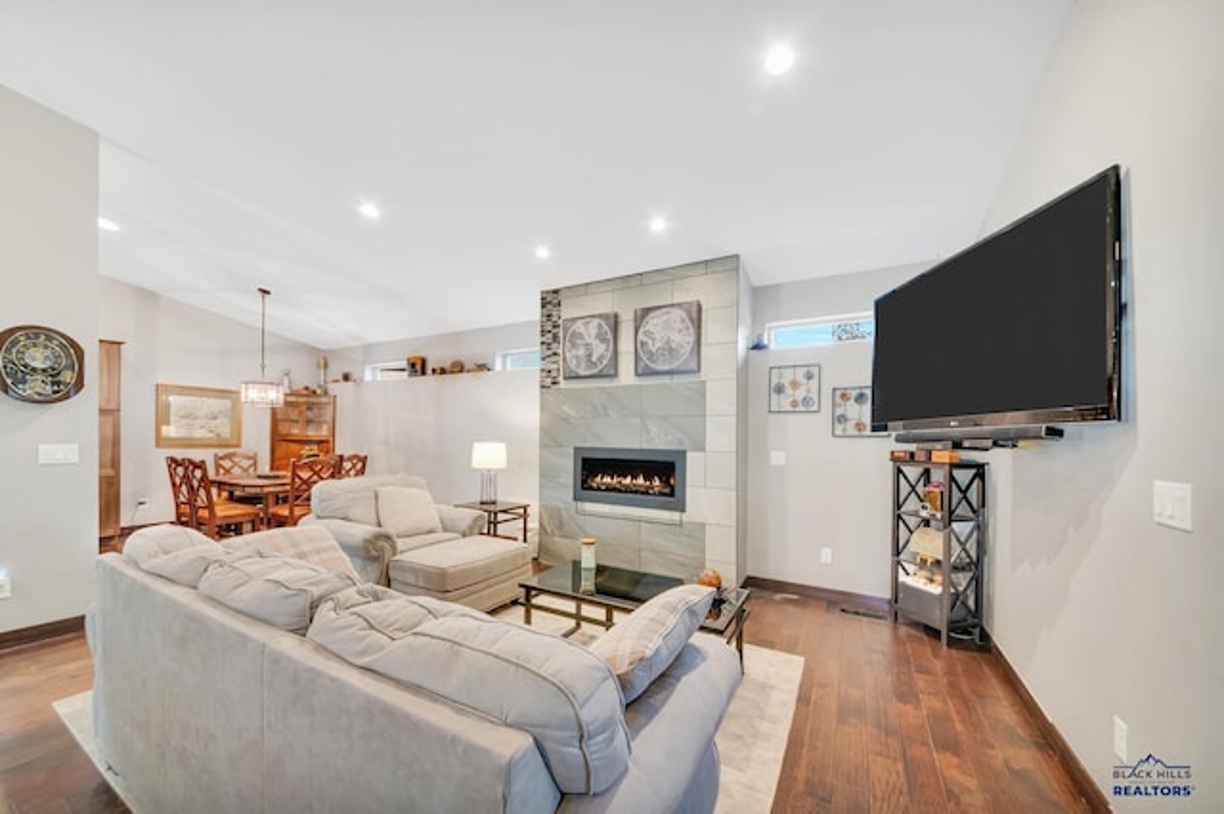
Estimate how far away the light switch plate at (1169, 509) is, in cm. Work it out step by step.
Edge pixels: (1173, 481), (1173, 528)
Actual size ≈ 13.3 cm
Size in the image = 528 − 481 = 47 px
Focal length ≈ 480 px
Distance from the camera = focal length × actual size ÷ size in the image = 480 × 13.3 ÷ 47 = 135.8 cm
